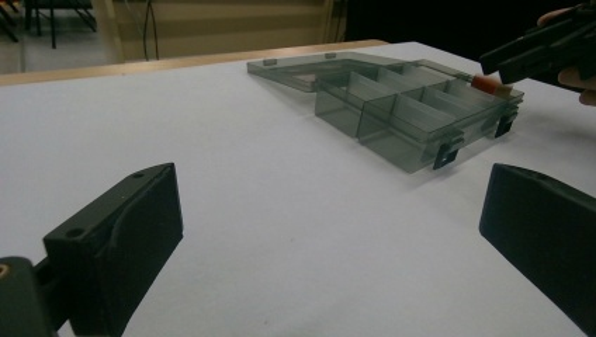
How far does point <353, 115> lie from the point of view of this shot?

28.2 cm

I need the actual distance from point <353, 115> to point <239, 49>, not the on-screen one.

155.3 cm

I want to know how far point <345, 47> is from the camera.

66.3 cm

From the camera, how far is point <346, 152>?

27.3 cm

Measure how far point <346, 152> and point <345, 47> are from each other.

46.8 cm

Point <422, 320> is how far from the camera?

15.2 cm

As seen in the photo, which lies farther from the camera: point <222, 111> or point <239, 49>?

Point <239, 49>

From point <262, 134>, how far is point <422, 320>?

19.6 cm

